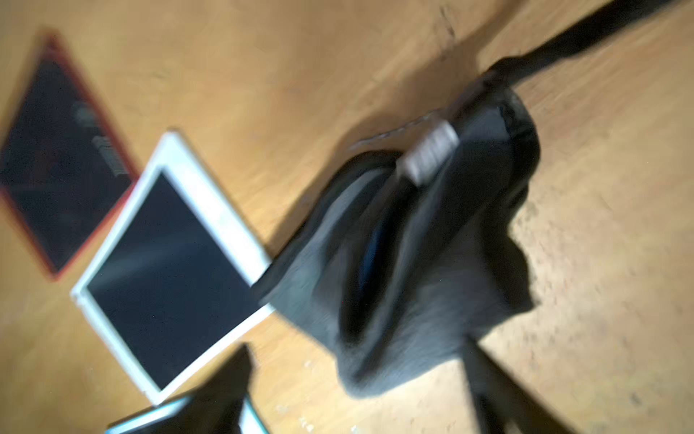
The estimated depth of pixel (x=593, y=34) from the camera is 4.3 in.
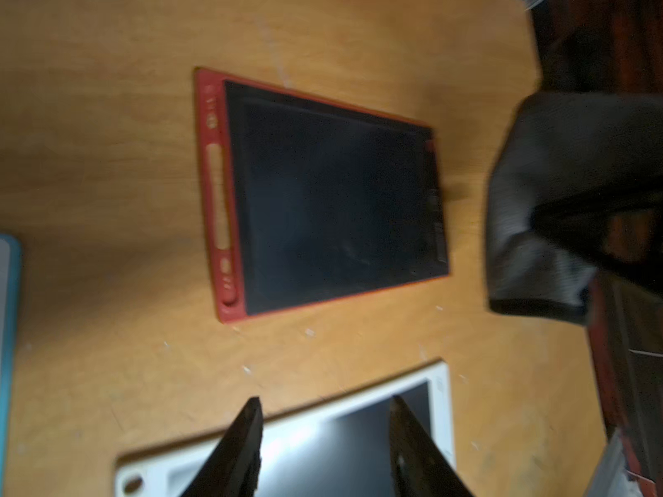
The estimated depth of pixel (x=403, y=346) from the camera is 9.6 in.
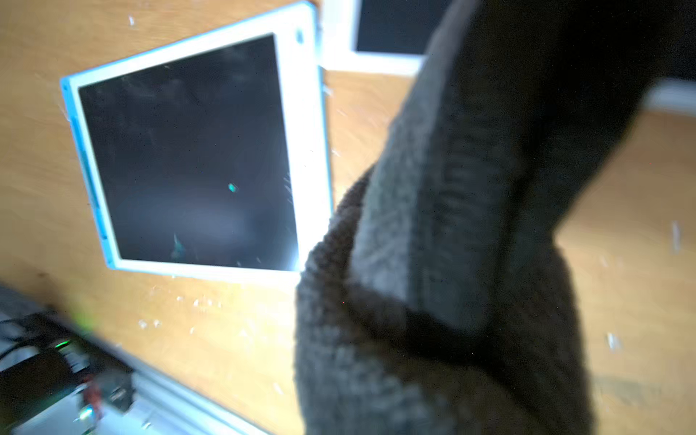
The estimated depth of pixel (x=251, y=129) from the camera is 7.4 in.
